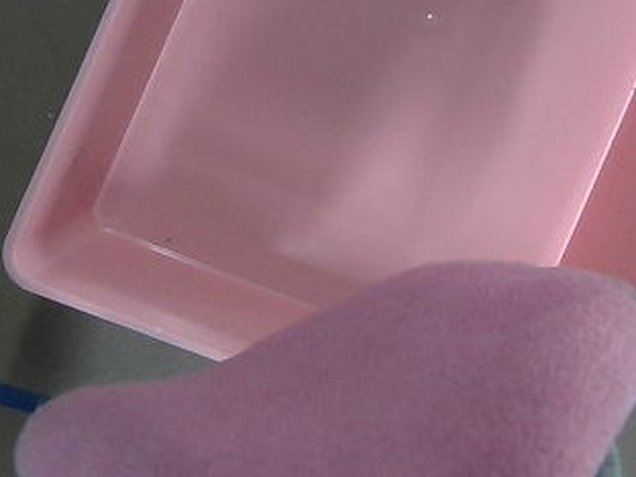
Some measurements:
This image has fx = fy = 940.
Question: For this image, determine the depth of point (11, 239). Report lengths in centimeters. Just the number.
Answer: 36.7

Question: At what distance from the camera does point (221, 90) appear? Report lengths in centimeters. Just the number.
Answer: 45.3

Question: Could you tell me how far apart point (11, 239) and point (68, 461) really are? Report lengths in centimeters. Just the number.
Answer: 15.9

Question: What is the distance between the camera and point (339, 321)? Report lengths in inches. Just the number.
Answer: 9.3

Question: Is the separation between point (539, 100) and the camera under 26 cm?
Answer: no

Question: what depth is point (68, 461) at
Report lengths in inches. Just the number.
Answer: 8.9

